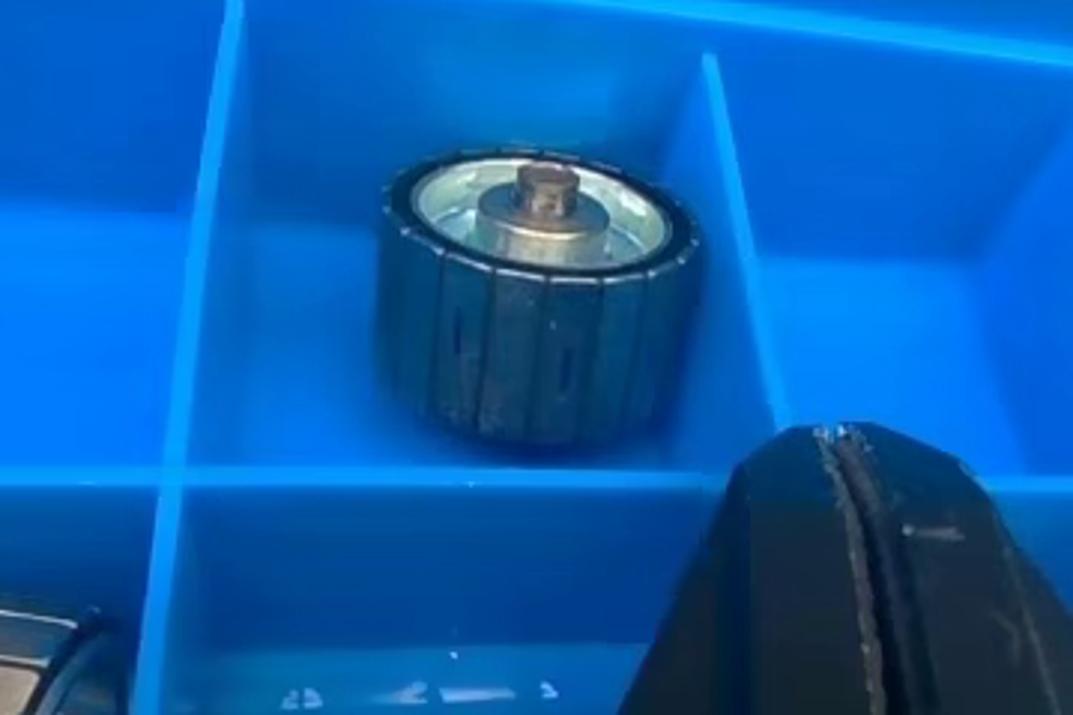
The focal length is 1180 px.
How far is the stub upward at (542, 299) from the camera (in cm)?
12.2
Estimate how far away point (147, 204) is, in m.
0.134
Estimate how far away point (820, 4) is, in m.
0.132
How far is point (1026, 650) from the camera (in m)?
0.067
